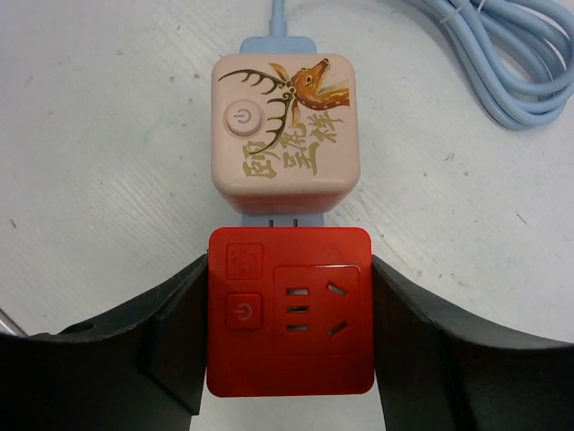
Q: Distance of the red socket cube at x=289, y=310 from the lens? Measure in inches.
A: about 4.9 in
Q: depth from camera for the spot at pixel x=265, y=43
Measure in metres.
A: about 0.185 m
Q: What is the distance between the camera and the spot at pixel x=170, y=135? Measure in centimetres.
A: about 22.0 cm
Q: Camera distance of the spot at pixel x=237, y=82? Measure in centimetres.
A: about 13.3 cm
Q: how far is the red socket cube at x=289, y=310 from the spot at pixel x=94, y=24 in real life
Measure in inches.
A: about 8.6 in
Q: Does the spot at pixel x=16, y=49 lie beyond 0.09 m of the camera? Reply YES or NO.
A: YES
